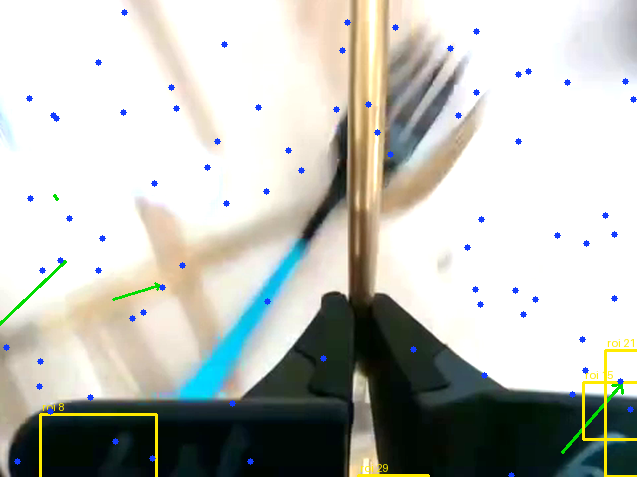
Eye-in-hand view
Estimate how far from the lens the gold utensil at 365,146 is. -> 0.098 meters.
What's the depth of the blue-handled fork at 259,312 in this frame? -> 0.162 meters.
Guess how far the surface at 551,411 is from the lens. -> 0.035 meters.
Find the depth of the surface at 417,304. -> 0.161 meters.
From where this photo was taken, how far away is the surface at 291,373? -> 0.066 meters.
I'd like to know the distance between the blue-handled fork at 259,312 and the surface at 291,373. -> 0.098 meters.
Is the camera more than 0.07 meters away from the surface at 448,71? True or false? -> True.
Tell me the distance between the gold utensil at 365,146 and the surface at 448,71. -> 0.085 meters.
